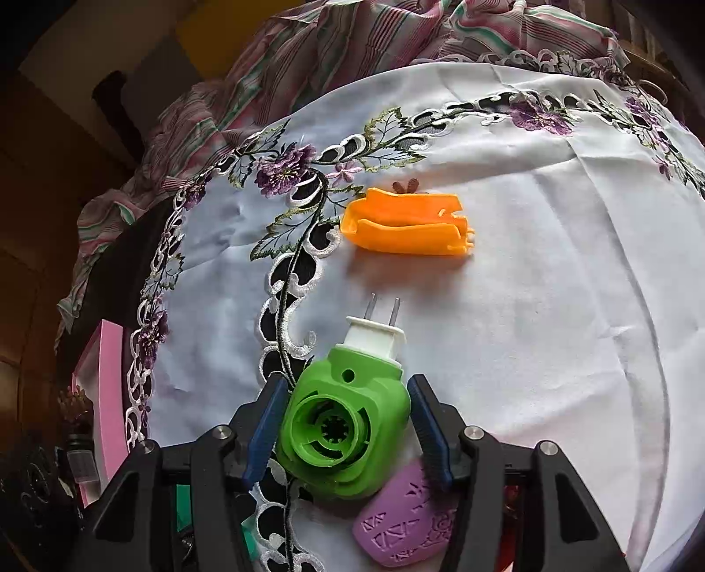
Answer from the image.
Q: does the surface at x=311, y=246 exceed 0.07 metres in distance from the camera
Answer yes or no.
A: yes
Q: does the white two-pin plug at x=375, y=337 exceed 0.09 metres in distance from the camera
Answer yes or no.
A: yes
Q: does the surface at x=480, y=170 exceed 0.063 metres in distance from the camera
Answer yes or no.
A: yes
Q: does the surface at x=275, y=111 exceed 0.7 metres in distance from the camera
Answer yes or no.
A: no
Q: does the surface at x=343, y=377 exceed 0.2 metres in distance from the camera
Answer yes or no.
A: no
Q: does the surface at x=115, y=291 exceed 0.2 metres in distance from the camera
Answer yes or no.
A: yes
